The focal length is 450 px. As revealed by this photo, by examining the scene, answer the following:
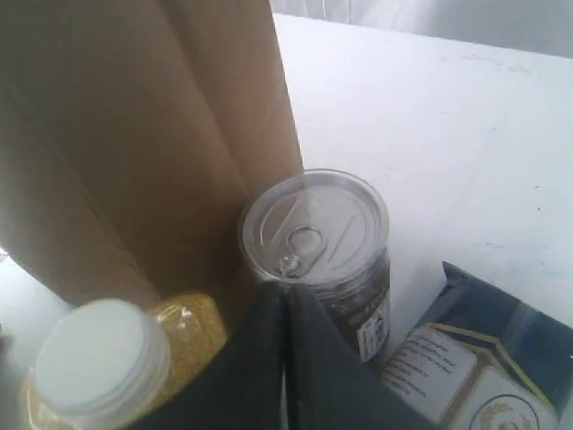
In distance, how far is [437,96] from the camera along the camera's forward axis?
0.466 meters

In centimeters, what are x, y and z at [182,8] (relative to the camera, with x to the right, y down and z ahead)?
(-4.1, -8.1, 17.6)

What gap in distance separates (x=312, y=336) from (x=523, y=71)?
0.480 metres

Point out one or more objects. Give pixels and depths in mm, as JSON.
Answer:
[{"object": "yellow bottle", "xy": [113, 361], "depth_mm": 149}, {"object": "can", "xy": [314, 236], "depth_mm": 222}]

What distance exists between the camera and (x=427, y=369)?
25.6cm

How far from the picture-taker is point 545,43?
0.535 metres

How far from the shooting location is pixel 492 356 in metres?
0.253

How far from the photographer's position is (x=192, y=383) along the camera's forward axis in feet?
0.237

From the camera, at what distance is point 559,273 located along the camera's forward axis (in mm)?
316

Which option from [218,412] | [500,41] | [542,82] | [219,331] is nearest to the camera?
[218,412]

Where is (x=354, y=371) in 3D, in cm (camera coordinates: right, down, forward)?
(1.2, 2.7, 7.8)

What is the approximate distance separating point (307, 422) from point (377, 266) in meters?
0.153

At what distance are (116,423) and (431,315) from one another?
0.194 metres

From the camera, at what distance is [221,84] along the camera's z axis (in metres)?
0.209

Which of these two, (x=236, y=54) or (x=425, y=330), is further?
(x=425, y=330)

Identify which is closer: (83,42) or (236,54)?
(83,42)

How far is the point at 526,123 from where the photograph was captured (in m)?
0.417

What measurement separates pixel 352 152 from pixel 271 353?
0.365m
